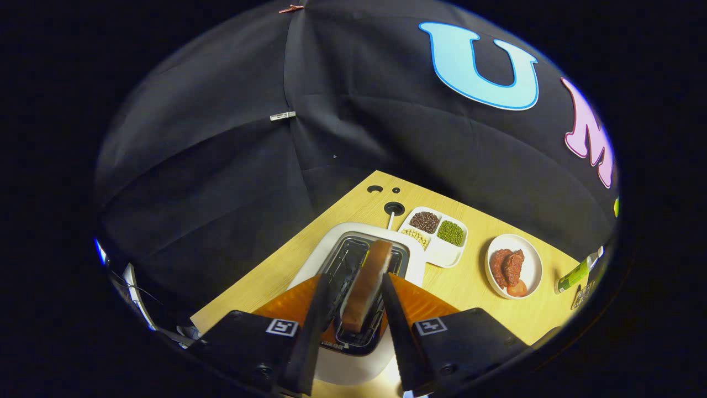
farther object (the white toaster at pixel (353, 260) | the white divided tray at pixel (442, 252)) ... the white divided tray
